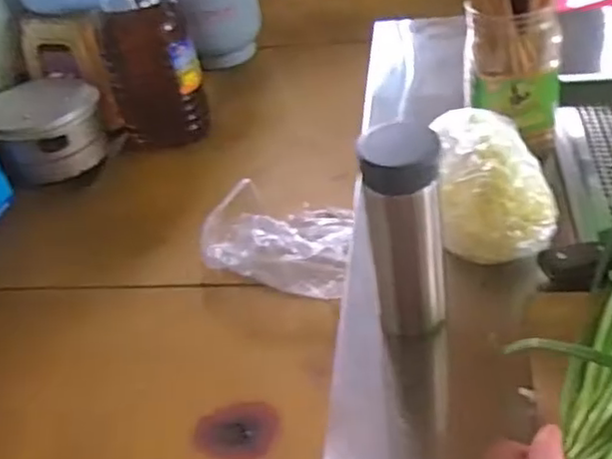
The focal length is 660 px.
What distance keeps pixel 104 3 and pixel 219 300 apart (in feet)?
2.952

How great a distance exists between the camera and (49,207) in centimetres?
185.1

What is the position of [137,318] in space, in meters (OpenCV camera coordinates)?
(-0.330, 0.176, 1.377)

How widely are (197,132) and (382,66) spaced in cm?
110.4

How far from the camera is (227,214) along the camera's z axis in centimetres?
154.6

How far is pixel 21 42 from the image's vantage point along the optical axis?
2049 mm

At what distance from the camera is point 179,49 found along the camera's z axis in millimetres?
1796

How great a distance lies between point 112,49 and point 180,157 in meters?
0.354

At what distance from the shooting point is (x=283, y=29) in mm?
2288

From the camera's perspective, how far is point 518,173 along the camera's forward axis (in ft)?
1.986

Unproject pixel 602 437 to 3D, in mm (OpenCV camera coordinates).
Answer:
(210, 147, 455)

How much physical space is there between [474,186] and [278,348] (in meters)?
0.941

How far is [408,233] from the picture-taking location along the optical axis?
1.761 feet

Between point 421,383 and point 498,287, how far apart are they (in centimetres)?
12.5

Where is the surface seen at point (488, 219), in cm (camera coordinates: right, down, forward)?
(17.2, -1.0, 60.3)

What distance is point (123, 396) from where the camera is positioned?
4.368ft

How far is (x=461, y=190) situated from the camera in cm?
61.6
